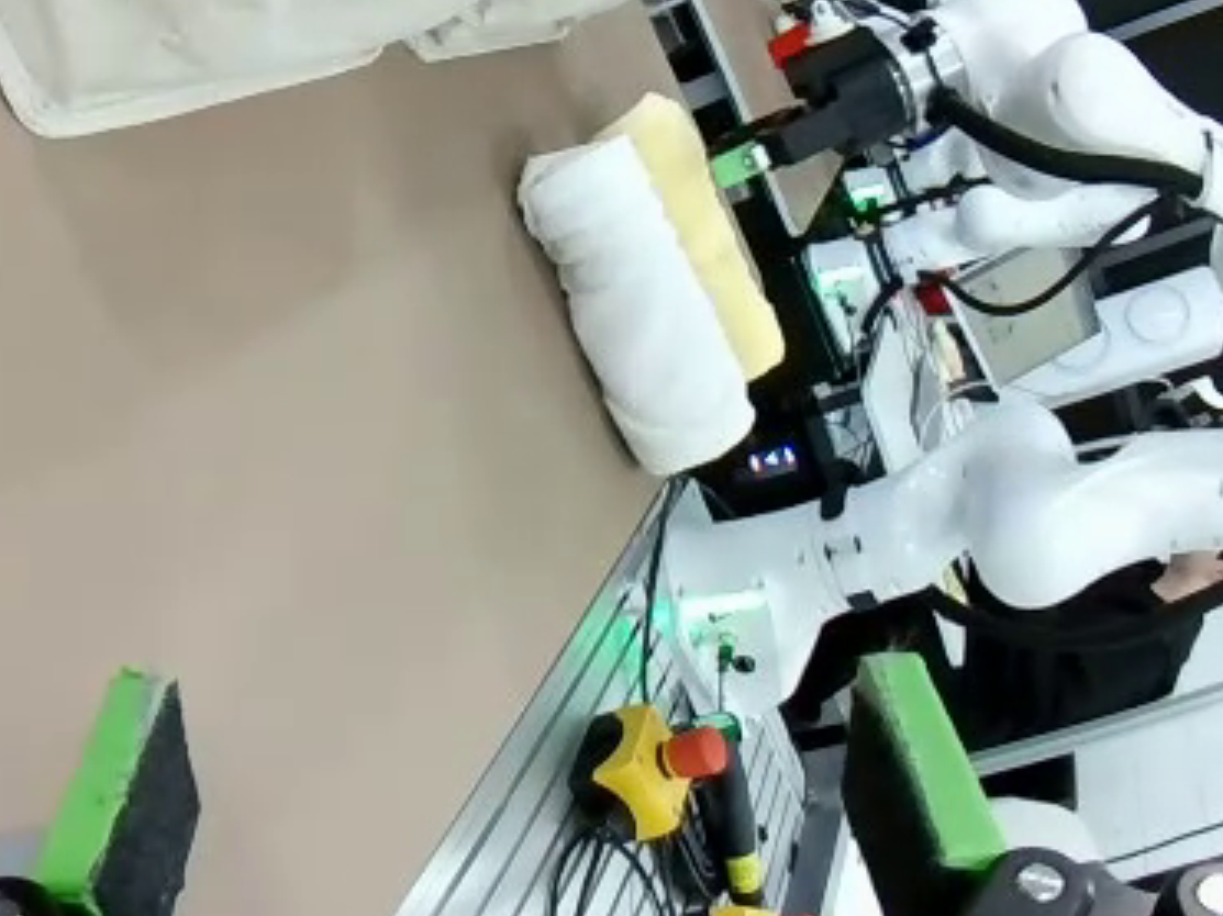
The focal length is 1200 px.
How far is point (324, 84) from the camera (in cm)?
57.8
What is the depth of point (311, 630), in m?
0.437
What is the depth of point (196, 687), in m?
0.375
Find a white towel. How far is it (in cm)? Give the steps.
Location: (647, 327)
Endpoints: (570, 153), (706, 460)
Size in pixels = √((706 − 570)² + (460 − 153)²) = 336 px
True size ≈ 20.5 cm
Depth = focal length × true size ÷ size in pixels = 1200 × 20.5 ÷ 336 = 73.2 cm
